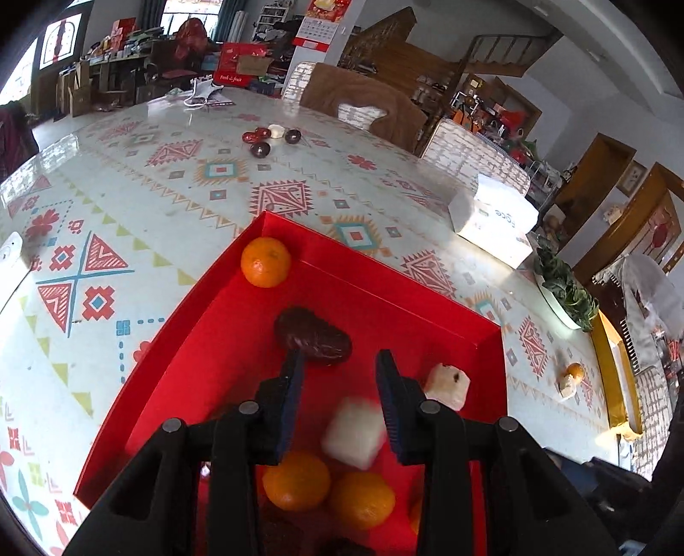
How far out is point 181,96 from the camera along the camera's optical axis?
408 millimetres

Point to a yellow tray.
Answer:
(616, 377)

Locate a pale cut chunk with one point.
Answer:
(354, 432)

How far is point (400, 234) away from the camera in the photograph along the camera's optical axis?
0.310m

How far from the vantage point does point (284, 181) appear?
297 mm

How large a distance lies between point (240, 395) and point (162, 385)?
50 millimetres

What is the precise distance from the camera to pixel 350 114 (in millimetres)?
703

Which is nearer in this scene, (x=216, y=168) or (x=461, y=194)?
(x=216, y=168)

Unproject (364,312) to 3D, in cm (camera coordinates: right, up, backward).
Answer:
(1.9, -2.0, -21.1)

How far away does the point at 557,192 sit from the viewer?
2663 mm

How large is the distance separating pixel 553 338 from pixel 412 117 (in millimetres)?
736

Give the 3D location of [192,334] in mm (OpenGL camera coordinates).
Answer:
(-96, -30, -149)

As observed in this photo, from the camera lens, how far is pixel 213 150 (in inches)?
11.70

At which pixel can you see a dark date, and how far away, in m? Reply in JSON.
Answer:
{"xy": [312, 336], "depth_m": 0.152}

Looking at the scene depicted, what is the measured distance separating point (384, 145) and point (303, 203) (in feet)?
1.231

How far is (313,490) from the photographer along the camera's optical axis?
98 mm

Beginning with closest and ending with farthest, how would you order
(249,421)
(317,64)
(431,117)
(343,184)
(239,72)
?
(249,421), (343,184), (317,64), (239,72), (431,117)

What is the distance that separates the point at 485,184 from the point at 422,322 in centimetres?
26.1

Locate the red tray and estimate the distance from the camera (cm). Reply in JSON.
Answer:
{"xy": [368, 287], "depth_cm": 22.0}

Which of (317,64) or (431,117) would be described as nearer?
(317,64)

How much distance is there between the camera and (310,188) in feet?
1.000
